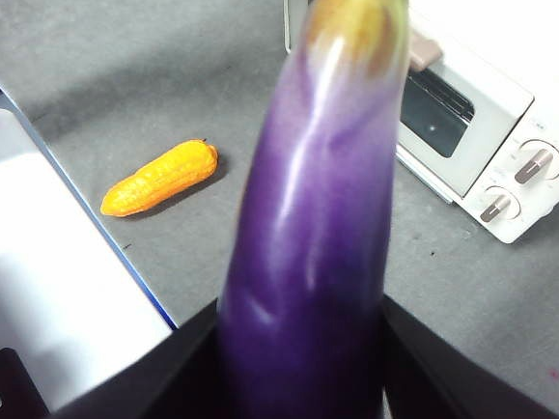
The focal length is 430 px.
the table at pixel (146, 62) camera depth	601 millimetres.
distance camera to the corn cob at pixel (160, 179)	477 millimetres.
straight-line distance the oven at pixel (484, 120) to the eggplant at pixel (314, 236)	346 millimetres.
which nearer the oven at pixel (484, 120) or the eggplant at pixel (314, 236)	The eggplant.
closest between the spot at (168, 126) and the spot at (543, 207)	The spot at (543, 207).
